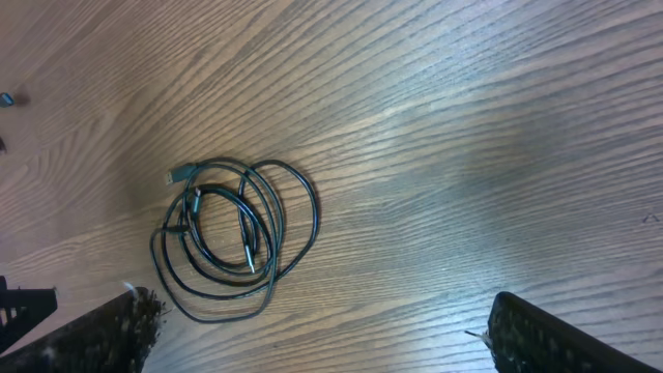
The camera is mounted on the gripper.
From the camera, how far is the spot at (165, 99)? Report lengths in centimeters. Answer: about 35.4 centimeters
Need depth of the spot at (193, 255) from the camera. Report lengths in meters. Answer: about 0.395 meters
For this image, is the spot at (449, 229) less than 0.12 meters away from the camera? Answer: no
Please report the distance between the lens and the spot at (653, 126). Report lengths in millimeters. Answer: about 209 millimeters
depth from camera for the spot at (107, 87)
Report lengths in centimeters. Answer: about 38.3 centimeters
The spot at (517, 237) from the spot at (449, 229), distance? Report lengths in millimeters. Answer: about 50 millimeters
